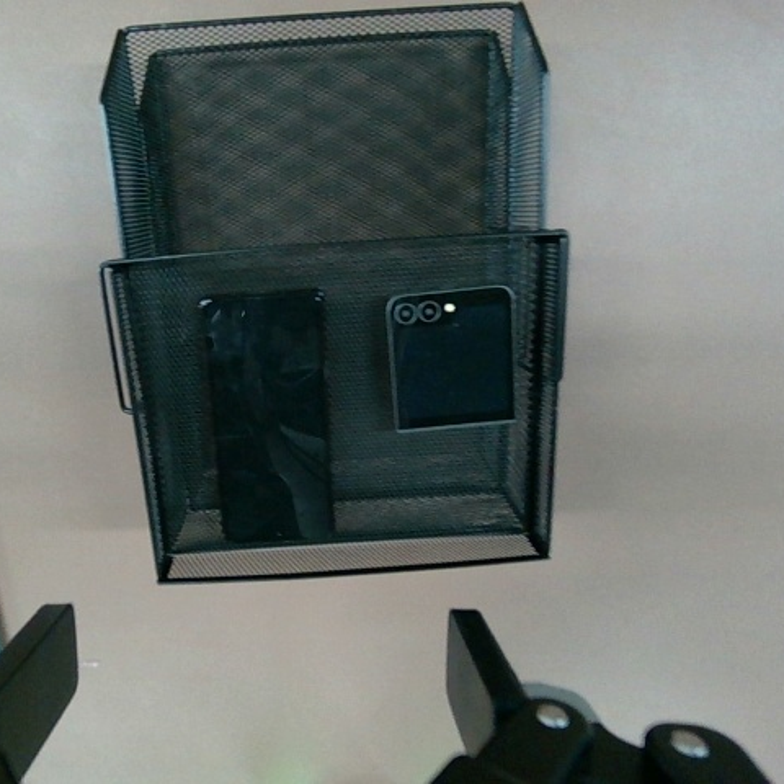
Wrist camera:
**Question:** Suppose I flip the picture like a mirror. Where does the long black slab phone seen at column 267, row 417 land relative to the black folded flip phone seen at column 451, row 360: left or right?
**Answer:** right

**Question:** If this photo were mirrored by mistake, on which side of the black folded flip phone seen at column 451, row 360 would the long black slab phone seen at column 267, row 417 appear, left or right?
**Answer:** right

